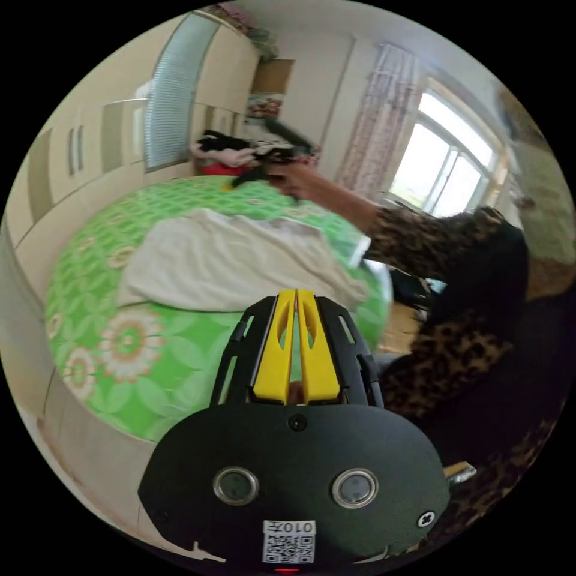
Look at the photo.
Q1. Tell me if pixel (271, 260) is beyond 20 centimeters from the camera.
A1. Yes.

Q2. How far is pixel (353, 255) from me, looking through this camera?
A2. 48.0 centimeters.

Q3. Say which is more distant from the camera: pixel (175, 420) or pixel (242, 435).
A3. Pixel (175, 420).

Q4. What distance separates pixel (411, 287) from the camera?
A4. 94.5 centimeters.

